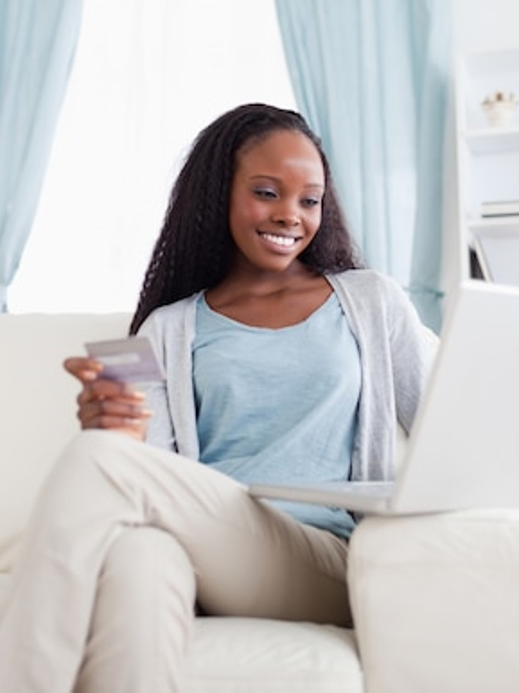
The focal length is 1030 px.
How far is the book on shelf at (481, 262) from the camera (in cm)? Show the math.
Edge pixels: (475, 237), (489, 281)
Physical size ≈ 13.4 cm
Size in pixels = √((489 - 475)² + (281 - 237)²) = 46 px
Distance from the camera = focal length · physical size / size in pixels = 1030 · 13.4 / 46 = 300.0 cm
